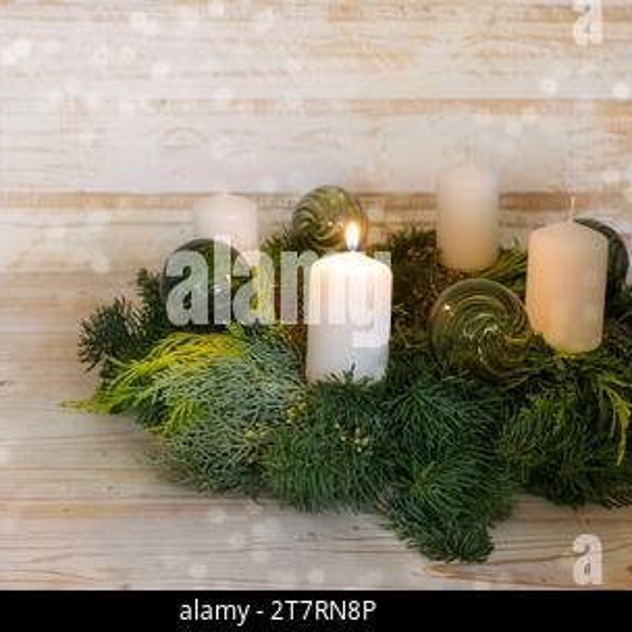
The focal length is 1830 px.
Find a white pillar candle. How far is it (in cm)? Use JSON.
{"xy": [348, 314], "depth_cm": 130.7}
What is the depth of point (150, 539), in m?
1.25
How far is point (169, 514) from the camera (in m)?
1.28
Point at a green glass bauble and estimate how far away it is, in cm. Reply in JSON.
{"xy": [481, 329], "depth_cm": 132.6}
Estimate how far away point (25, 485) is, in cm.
132.6
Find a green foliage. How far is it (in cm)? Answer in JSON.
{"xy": [406, 416], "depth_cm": 127.9}
